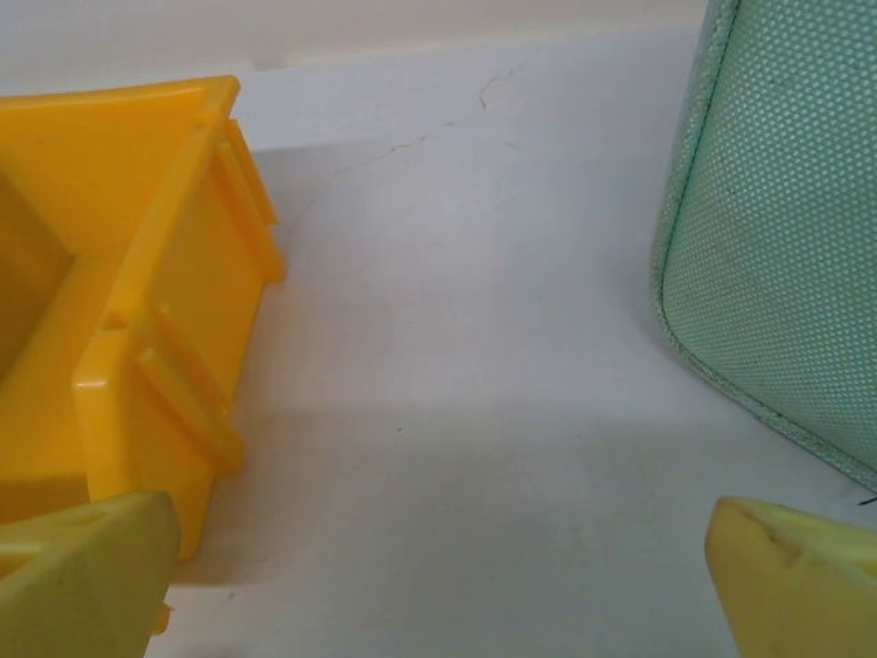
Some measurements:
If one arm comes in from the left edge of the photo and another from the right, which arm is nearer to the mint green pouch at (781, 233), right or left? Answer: right
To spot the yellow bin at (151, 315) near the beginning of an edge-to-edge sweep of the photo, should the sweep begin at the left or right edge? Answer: left
